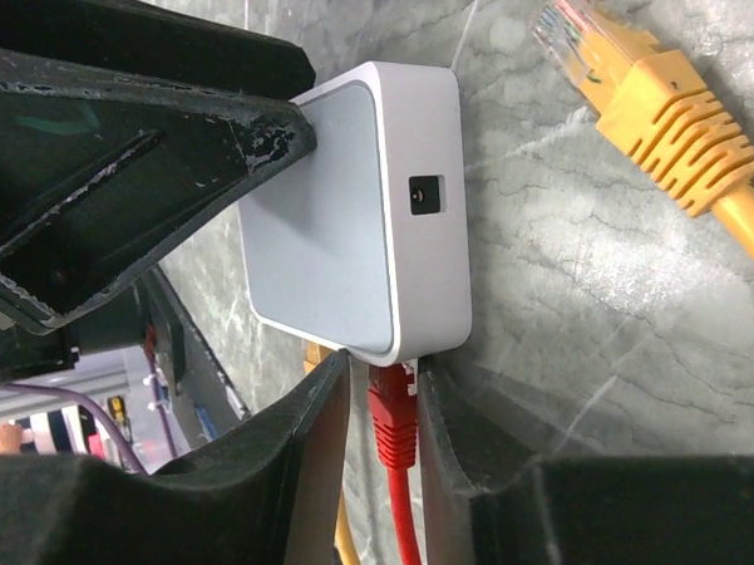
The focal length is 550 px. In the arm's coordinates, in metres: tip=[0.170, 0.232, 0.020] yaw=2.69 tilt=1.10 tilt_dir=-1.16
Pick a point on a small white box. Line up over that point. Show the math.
Small white box: at (355, 241)
Going straight down, the gripper lands at: (382, 367)
Offset right in the picture ≈ 0.004 m
Offset up in the picture ≈ 0.037 m
Picture right, in the arm's axes = (cos(yaw), sin(yaw)) = (cos(2.69), sin(2.69)) = (-0.900, 0.436)
Picture up, in the arm's axes = (-sin(yaw), cos(yaw)) = (-0.436, -0.900)
Move = offset right * picture right + offset up * picture up = 0.004 * (-0.900, 0.436) + 0.037 * (-0.436, -0.900) = (-0.020, -0.032) m
New position = tip + move = (0.170, 0.232) + (-0.020, -0.032) = (0.150, 0.200) m
Length of the move = sqrt((-0.020)^2 + (-0.032)^2) = 0.038 m
Lined up already (within 0.02 m)? 0.038 >= 0.02, so no
